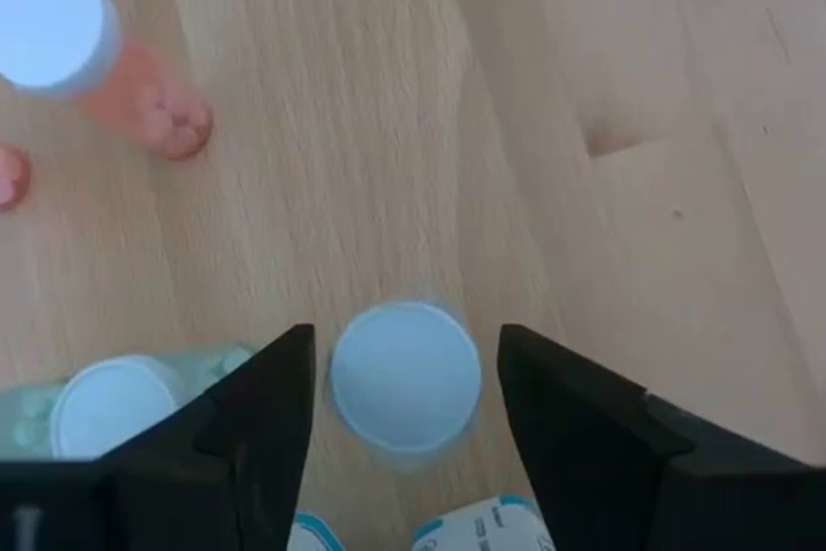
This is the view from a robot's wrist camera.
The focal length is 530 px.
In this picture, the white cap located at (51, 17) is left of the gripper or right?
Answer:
Left.
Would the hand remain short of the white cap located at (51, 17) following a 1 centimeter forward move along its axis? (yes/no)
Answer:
Yes.
